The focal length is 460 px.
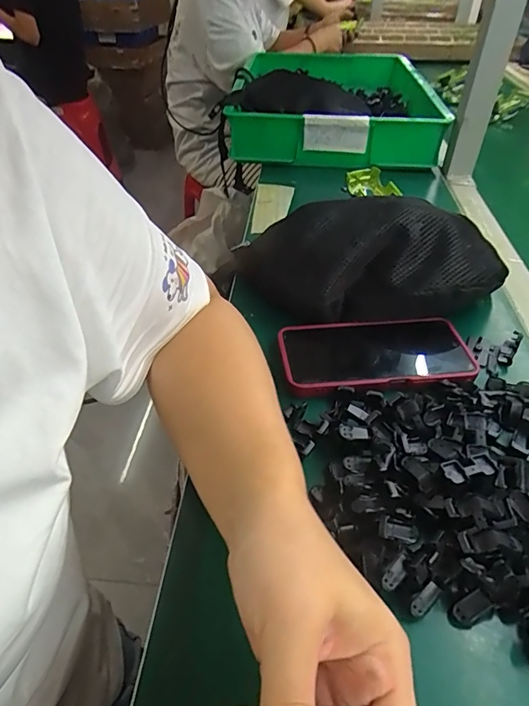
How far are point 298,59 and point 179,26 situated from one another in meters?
0.376

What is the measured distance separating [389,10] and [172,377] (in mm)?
2148

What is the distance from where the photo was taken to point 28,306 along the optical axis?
20.3cm

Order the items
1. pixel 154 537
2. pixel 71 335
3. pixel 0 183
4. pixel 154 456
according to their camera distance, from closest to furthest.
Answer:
pixel 0 183 → pixel 71 335 → pixel 154 537 → pixel 154 456

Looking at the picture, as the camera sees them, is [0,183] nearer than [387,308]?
Yes

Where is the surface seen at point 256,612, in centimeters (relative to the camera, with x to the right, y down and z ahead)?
(-0.3, 10.0, 17.7)

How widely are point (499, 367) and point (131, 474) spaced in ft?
3.327

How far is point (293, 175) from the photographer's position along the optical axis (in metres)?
0.781

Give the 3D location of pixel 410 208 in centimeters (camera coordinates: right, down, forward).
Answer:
(14.1, -14.0, 44.6)

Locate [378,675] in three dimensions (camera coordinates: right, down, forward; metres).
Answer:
(0.044, 0.123, 0.176)

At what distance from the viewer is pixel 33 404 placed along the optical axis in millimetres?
217

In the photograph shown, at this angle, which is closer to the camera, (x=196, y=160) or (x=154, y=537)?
(x=154, y=537)

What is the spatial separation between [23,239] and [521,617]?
1.057 ft

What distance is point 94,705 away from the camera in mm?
350

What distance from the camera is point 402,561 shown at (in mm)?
262

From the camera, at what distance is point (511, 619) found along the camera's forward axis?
261 millimetres

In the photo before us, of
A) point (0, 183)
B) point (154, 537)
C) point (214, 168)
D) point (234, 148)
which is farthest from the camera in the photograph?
point (214, 168)

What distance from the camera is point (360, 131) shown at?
0.717m

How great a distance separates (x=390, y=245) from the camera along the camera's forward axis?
17.20 inches

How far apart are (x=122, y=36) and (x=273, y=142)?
2.199 meters

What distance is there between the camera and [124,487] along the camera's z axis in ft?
3.879

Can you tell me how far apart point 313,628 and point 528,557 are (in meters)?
0.170

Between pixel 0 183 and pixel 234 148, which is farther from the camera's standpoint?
pixel 234 148
